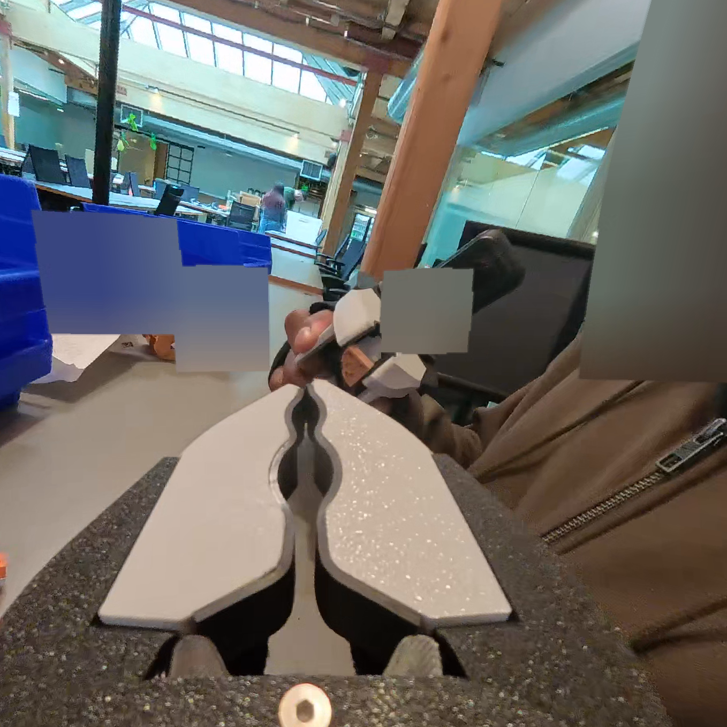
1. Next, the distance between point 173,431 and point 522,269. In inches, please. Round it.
~11 inches
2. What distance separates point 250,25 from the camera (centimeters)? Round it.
~544 centimeters
